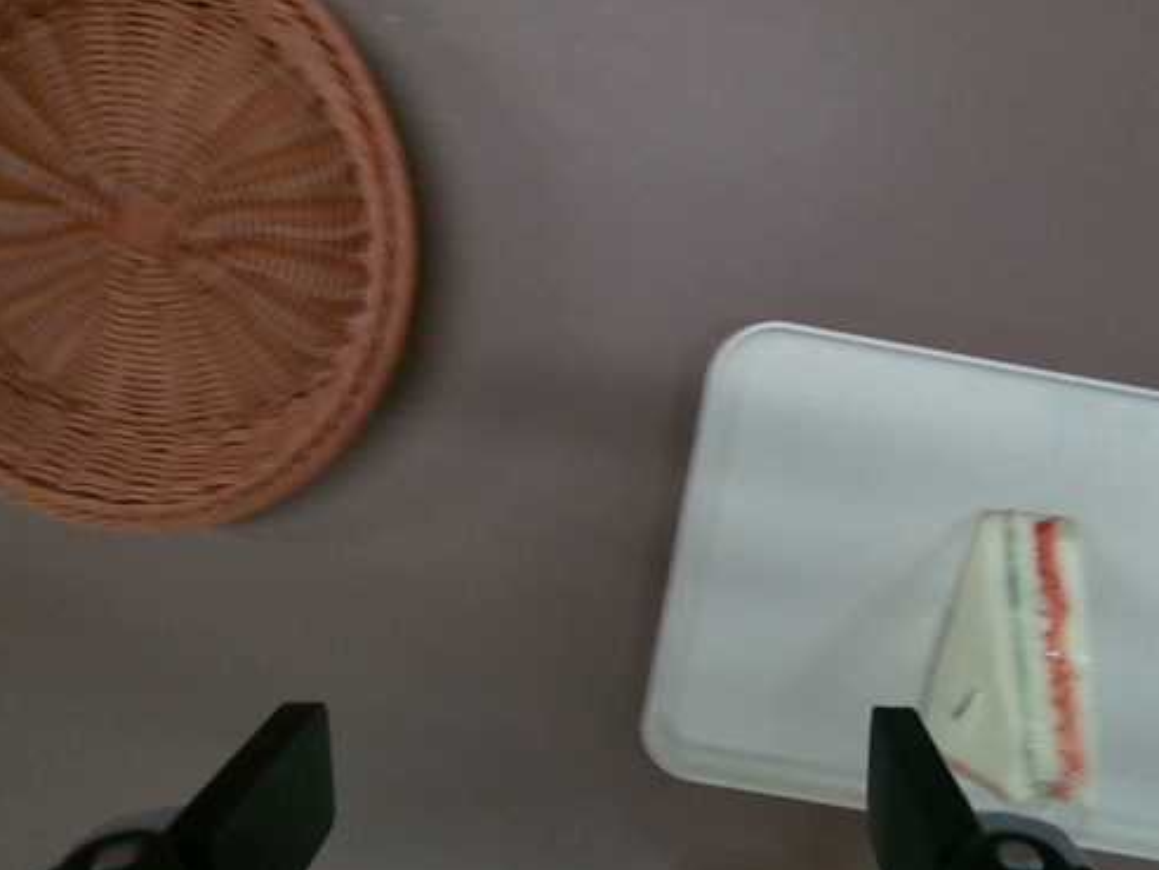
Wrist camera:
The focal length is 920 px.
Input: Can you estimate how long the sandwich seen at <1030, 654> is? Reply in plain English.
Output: The true length of the sandwich seen at <1030, 654>, not its pixel size, is 14.5 centimeters.
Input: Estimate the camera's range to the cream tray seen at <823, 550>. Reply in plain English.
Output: From where the picture was taken, the cream tray seen at <823, 550> is about 49.6 centimeters away.
